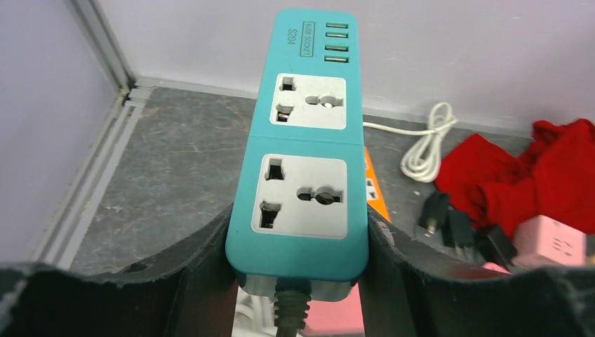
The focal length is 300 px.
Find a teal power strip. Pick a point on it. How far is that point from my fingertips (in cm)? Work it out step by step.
Where the fingertips would meet: pixel (298, 207), depth ≈ 14.9 cm
Teal power strip: pixel (296, 245), depth ≈ 10.2 cm
Ahead = object depth - fingertip depth = 10.2 - 14.9 = -4.7 cm
Right of the fingertips ≈ 0.0 cm
Down from the fingertips ≈ 0.7 cm
Total distance = √(ahead² + right² + down²) = √((-4.7)² + 0.0² + 0.7²) = 4.8 cm
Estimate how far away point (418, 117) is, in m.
0.567
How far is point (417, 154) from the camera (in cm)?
47.9
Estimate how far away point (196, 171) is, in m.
0.458
